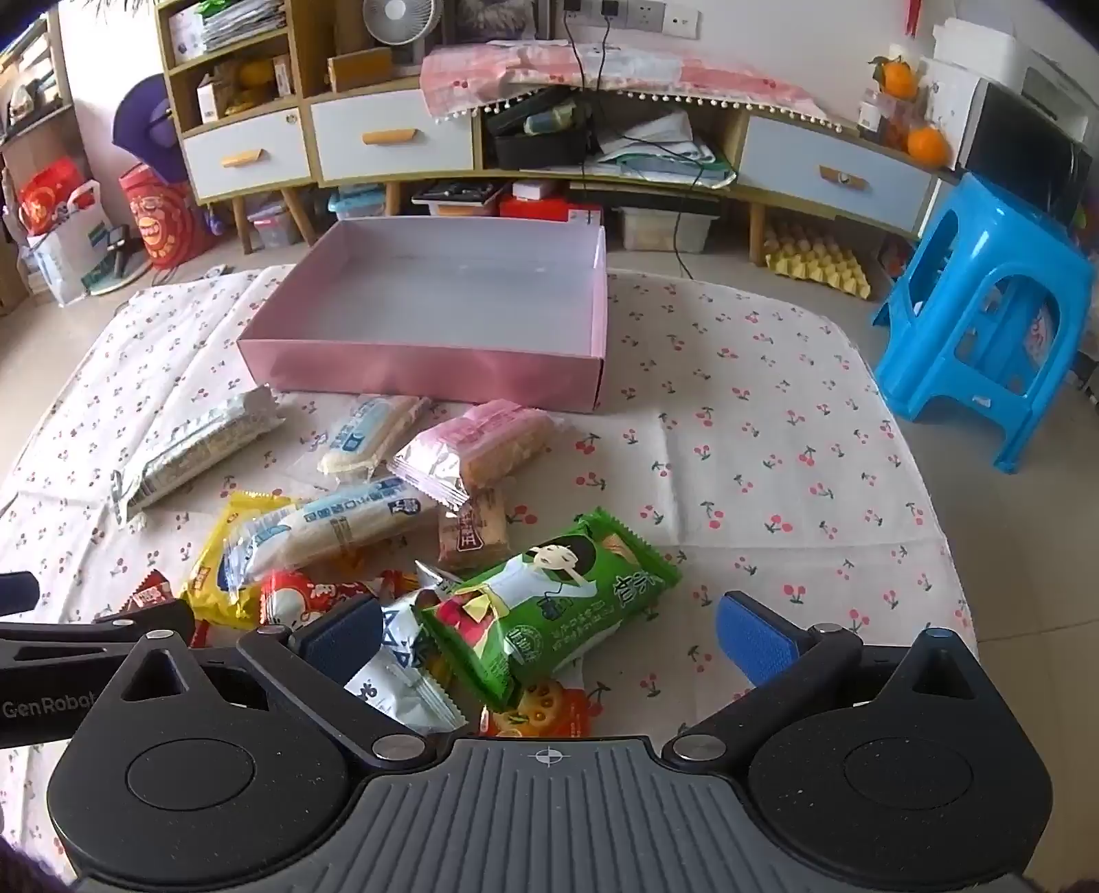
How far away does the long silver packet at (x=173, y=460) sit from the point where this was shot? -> 26.2 centimetres
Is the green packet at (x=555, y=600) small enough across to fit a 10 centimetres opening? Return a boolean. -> true
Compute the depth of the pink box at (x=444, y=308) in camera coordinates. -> 39.3 centimetres
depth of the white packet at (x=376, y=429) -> 27.3 centimetres
